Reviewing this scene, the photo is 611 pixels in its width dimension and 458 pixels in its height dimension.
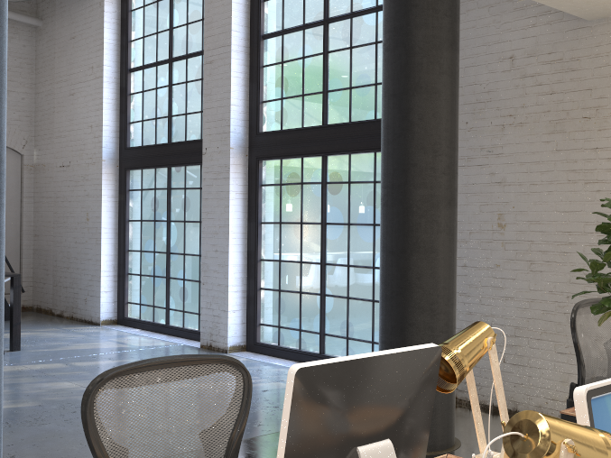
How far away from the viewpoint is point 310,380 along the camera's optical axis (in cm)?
169

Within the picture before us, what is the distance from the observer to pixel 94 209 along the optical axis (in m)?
11.5

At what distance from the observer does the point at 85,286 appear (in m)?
11.7

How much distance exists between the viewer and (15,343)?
9.20 m

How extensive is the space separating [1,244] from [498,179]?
4.09m

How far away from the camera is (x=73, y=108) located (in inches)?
474

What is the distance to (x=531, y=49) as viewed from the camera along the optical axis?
6.13 m

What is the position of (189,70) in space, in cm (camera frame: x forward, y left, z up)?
(1029, 147, 203)

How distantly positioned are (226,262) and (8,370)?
8.23ft

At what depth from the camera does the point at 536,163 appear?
6.10m

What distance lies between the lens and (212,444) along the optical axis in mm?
2584

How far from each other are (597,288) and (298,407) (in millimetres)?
2060

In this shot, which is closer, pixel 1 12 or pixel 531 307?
pixel 1 12

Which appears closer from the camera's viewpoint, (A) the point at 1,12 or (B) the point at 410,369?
(B) the point at 410,369

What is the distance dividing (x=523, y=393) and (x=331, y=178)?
10.3 ft

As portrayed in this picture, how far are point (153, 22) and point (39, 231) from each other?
4.08m

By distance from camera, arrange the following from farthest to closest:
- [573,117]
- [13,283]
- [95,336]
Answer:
[95,336]
[13,283]
[573,117]

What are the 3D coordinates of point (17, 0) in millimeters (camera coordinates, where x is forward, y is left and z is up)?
(12174, 4304, 3427)

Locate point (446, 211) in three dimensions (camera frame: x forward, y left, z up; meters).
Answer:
(5.26, -0.93, 0.12)

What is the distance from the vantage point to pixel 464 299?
662 cm

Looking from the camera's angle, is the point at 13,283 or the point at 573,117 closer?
the point at 573,117

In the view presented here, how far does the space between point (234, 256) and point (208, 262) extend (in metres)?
0.43

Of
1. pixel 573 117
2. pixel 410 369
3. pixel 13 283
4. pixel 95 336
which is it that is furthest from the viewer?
pixel 95 336
